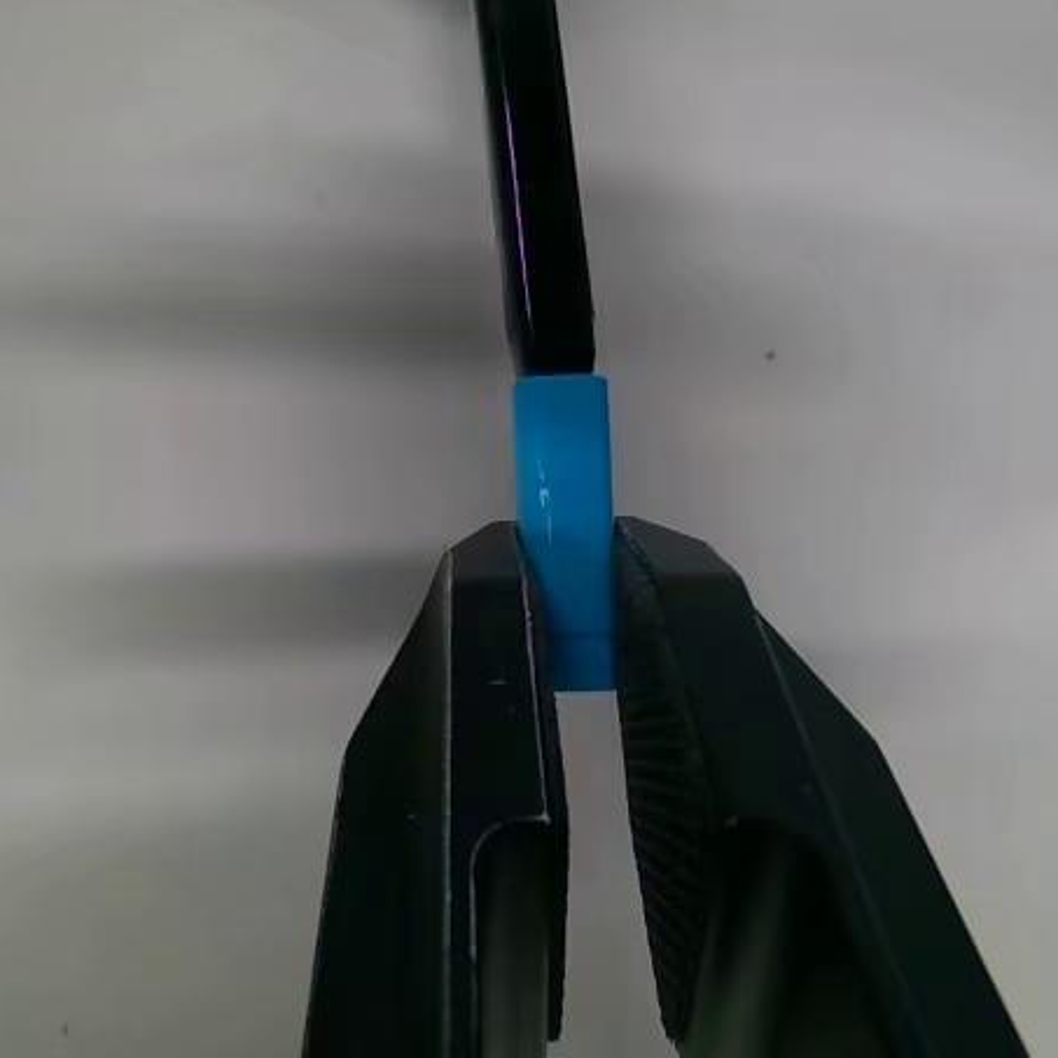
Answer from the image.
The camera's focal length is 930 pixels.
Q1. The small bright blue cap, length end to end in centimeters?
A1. It measures roughly 3.2 centimetres.

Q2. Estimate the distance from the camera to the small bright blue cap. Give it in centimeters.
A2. Estimated at 9.3 centimetres.

